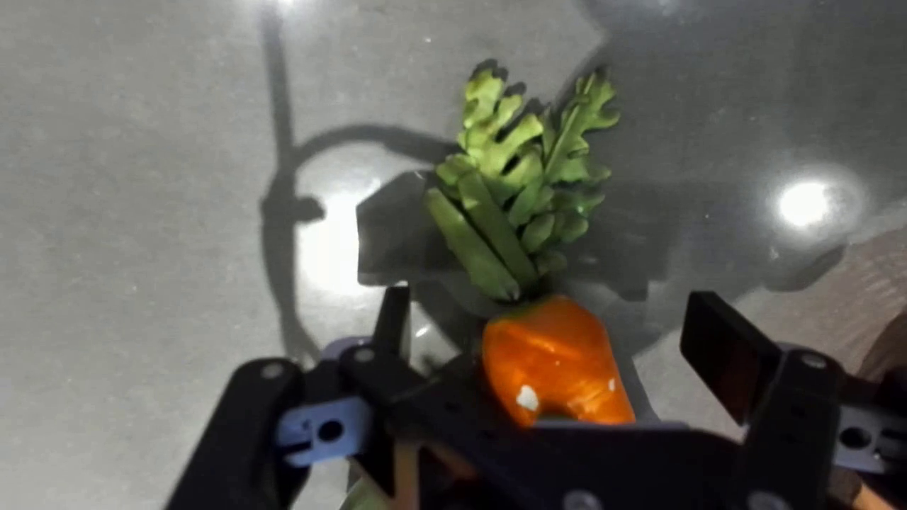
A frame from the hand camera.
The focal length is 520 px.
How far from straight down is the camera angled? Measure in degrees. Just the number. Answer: 16
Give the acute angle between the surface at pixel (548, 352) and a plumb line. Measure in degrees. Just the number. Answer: 62
